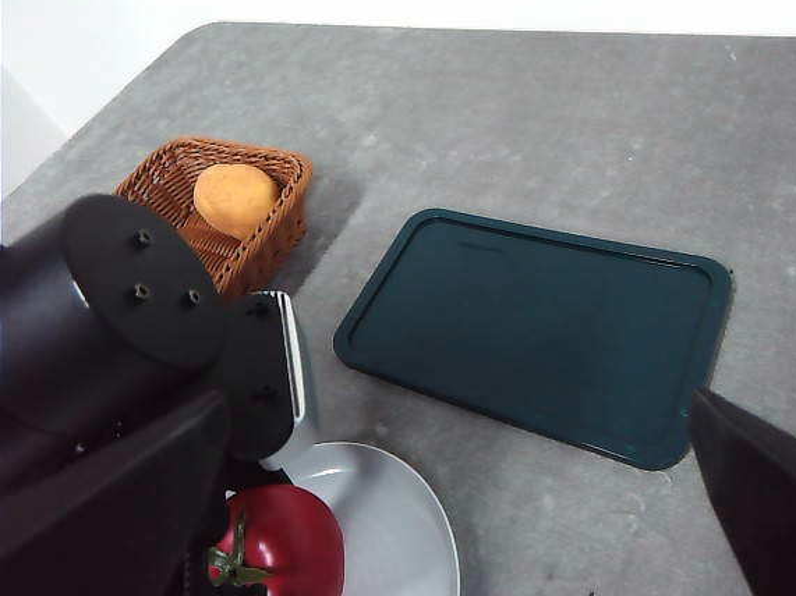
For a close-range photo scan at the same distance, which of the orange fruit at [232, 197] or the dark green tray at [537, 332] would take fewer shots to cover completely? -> the orange fruit
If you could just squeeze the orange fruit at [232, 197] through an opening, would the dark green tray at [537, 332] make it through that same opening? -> no
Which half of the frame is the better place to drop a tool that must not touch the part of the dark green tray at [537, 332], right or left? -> left
